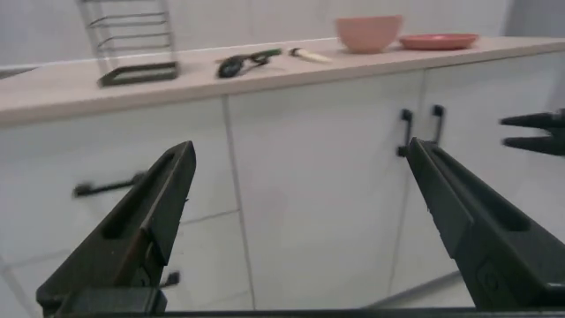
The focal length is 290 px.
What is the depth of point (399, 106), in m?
0.581
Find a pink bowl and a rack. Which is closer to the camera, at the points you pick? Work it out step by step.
Pink bowl: pixel (367, 34), depth ≈ 60.4 cm
Rack: pixel (150, 23), depth ≈ 88.2 cm
Depths: 60.4 < 88.2
Answer: pink bowl
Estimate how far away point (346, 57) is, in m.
0.605
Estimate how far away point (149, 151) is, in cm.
45.3
